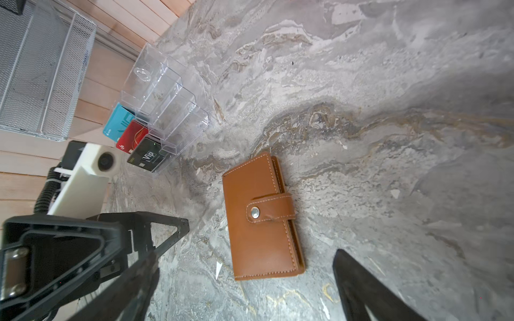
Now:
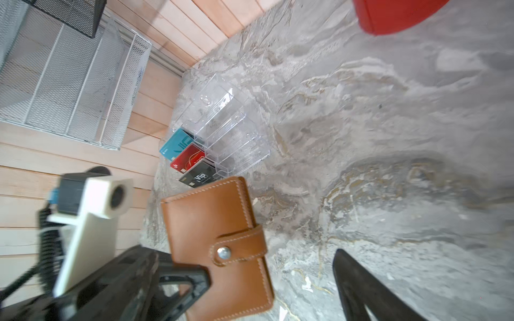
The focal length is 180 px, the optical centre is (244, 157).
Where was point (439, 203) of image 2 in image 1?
[329, 139]
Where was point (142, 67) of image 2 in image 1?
[87, 50]
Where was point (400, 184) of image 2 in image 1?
[304, 129]
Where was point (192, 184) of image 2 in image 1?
[142, 165]
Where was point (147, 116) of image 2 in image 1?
[102, 105]
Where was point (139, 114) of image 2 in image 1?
[91, 103]
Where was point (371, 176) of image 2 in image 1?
[285, 127]
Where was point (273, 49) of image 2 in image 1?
[214, 23]
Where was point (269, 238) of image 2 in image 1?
[209, 202]
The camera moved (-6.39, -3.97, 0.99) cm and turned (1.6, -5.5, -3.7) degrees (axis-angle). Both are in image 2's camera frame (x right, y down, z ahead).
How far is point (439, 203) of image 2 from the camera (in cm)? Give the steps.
Match in image 1: (329, 139)
Lens distortion: small
Corrected for the turn = (329, 139) rotated by (-1.6, 5.5, 3.7) degrees = (352, 150)
Parallax in x = 352 − 439 = -87 px
Pixels from centre = 352 − 244 = 108 px
Depth = (focal length × move right − pixels from centre × move ahead) / parallax = (180 × (-6.39) − 108 × 0.99) / (-87) = (-1150.2 − 106.92) / (-87) = -1257.12 / (-87) = 14.4 cm
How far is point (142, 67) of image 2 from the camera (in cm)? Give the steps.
Match in image 1: (87, 50)
Lens distortion: small, but non-square pixels can throw off triangulation
Depth ≈ 55.6 cm
